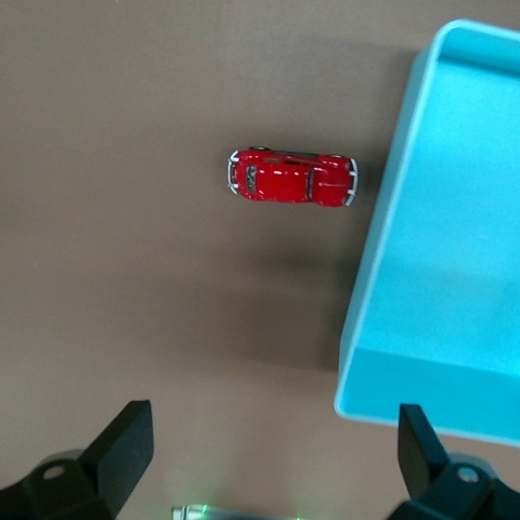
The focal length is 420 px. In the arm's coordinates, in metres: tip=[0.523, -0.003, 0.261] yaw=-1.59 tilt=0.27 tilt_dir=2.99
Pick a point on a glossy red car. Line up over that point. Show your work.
Glossy red car: pixel (262, 173)
Going straight down, the gripper lands at: (301, 223)
Offset right in the image ≈ -0.030 m
Offset up in the image ≈ 0.054 m
Image right, in the arm's axes = (cos(yaw), sin(yaw)) = (cos(-1.59), sin(-1.59)) = (-0.019, -1.000)
Image up, in the arm's axes = (-sin(yaw), cos(yaw)) = (1.000, -0.019)
Move = offset right × image right + offset up × image up = -0.030 × (-0.019, -1.000) + 0.054 × (1.000, -0.019) = (0.055, 0.029) m
Goal = tip + move = (0.523, -0.003) + (0.055, 0.029) = (0.578, 0.026) m
Distance to move = √(0.055² + 0.029²) = 0.062 m
Lined up before moving (within 0.02 m)? 0.062 ≥ 0.02, so no
